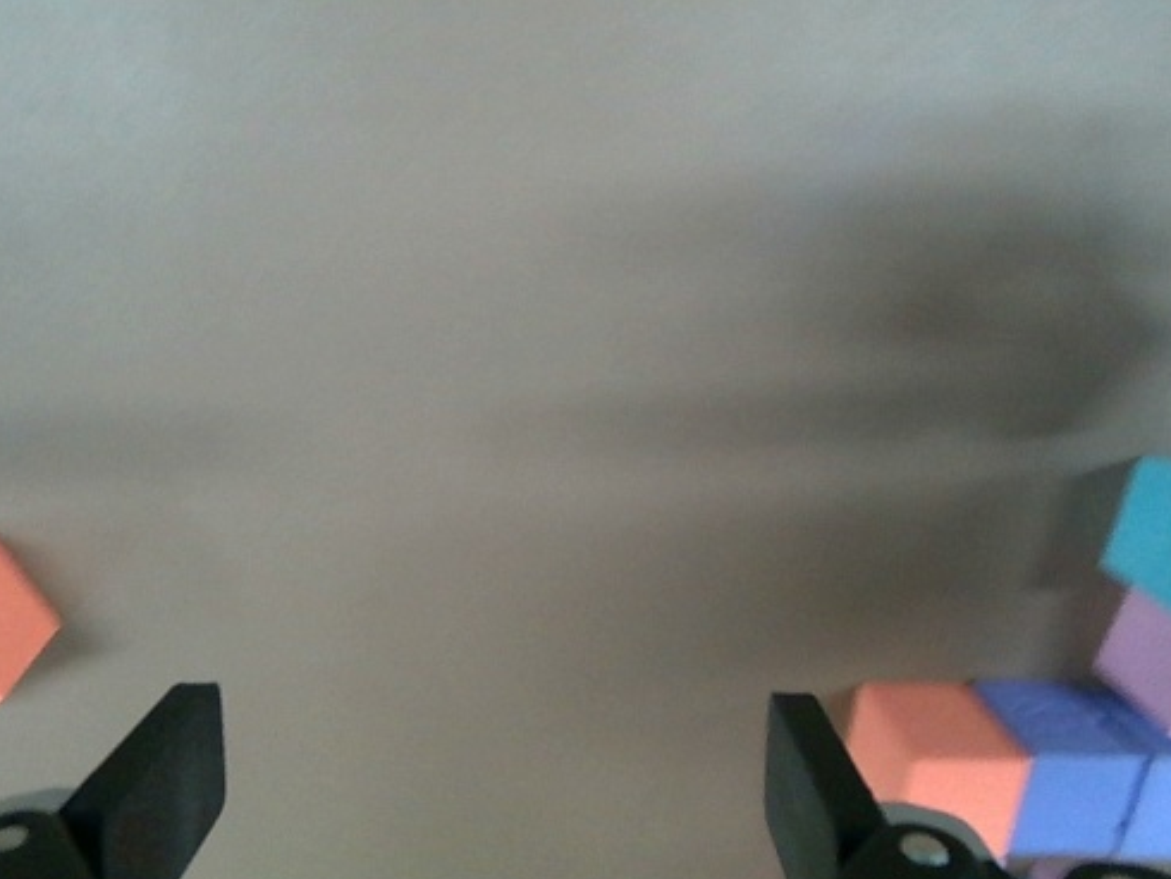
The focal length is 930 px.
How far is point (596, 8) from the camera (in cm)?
37.8
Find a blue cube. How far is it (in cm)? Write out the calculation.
Pixel: (1086, 763)
Edge pixels: (1062, 684), (1062, 853)
Size in pixels = 853 − 684 = 169 px
Physical size ≈ 8.3 cm
Depth = focal length × physical size ÷ size in pixels = 930 × 8.3 ÷ 169 = 45.7 cm
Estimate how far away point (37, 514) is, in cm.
41.8
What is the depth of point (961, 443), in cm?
45.0
